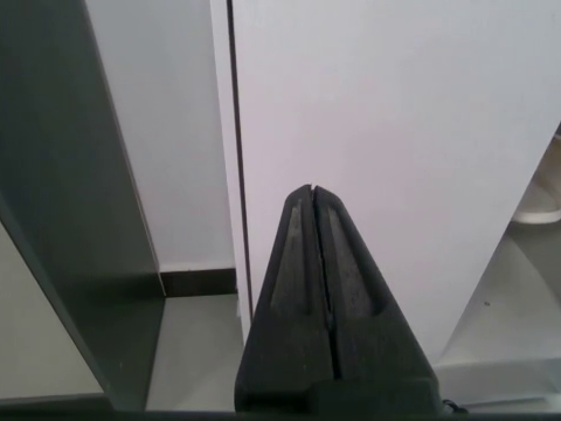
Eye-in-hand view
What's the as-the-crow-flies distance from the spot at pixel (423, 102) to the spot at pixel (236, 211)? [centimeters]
14.9 centimeters
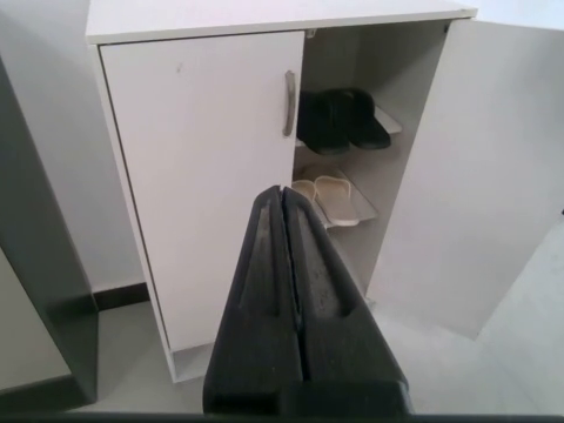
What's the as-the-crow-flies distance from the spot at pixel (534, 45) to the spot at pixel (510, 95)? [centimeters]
6.2 centimeters
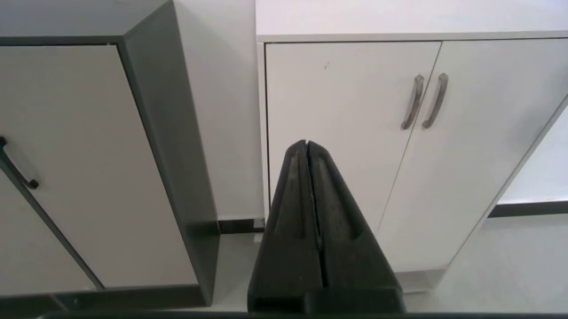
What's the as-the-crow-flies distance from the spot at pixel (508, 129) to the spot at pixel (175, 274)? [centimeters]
68.7 centimeters
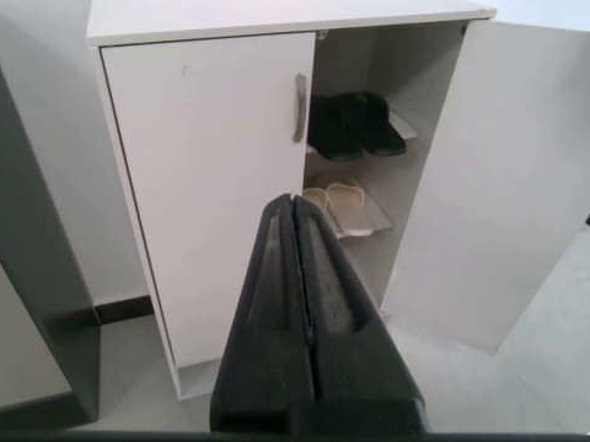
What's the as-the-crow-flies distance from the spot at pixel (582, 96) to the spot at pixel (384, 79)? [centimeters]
28.9 centimeters
